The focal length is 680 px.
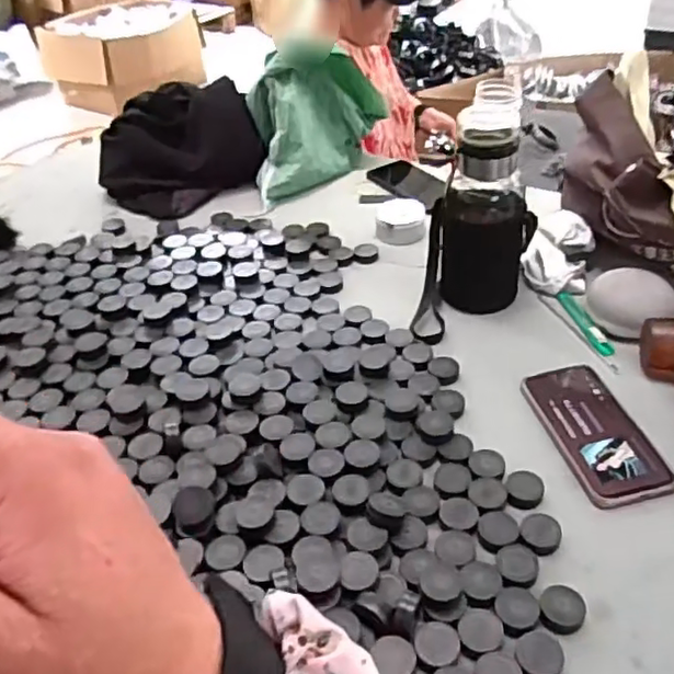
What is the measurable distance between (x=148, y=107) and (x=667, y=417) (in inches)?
33.50

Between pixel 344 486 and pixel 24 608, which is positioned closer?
pixel 24 608

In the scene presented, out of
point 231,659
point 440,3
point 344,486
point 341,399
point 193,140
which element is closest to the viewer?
point 231,659

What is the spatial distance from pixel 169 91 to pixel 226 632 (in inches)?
39.32

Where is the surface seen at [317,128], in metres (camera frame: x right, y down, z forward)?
(-0.030, -0.315, 1.035)

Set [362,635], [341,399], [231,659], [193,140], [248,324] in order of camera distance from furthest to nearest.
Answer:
[193,140] → [248,324] → [341,399] → [362,635] → [231,659]

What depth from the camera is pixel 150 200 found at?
1040 millimetres

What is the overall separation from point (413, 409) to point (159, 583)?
19.03 inches

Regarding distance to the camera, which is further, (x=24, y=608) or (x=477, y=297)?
(x=477, y=297)

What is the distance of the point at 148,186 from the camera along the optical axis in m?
1.050

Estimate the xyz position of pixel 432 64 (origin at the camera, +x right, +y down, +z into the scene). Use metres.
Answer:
(0.313, -0.894, 2.237)

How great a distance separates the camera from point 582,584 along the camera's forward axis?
1.710 feet

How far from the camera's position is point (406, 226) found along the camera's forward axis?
92.1cm

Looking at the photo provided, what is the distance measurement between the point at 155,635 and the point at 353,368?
537 millimetres

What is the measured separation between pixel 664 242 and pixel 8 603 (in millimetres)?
739

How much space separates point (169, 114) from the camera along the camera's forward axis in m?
1.068

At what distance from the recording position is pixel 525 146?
5.007ft

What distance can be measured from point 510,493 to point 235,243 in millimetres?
509

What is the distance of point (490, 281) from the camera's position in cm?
79.2

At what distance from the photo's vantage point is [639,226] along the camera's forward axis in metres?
0.753

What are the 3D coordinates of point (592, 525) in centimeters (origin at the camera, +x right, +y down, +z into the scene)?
(21.3, 15.7, 56.4)

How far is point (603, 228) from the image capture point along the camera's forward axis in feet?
2.650
